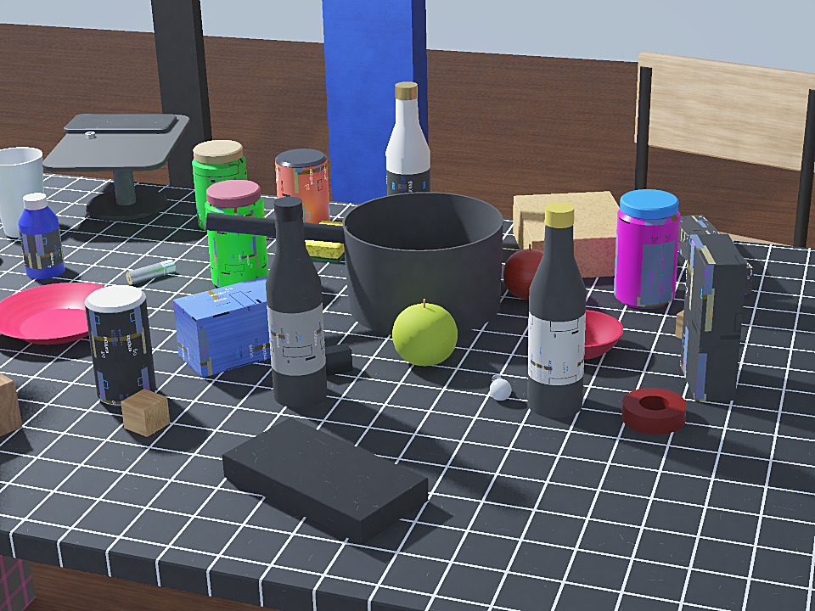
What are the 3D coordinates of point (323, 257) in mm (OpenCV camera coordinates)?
(-116, -66, 1880)

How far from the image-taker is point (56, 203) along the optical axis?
2116mm

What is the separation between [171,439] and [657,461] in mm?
509

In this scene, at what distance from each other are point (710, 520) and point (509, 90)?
15.241 feet

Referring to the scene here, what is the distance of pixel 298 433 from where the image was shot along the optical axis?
4.615ft

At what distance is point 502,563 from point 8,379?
57.9 cm

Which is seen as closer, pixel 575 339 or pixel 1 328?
pixel 575 339

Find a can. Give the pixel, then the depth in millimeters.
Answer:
(120, 343), 1486 millimeters

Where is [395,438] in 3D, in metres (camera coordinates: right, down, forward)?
(-0.013, 0.140, 1.446)

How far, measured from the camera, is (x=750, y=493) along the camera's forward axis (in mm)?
1334

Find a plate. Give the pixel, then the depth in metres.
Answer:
(47, 313), 1.741 metres

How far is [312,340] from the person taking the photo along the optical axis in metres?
1.484

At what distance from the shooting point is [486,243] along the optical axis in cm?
164.5

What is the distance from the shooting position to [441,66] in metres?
6.172

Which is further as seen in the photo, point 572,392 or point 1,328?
point 1,328

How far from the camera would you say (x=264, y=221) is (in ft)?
5.462

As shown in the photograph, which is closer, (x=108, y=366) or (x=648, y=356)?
(x=108, y=366)

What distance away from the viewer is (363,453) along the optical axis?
136.7 centimetres

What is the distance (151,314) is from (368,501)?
563mm
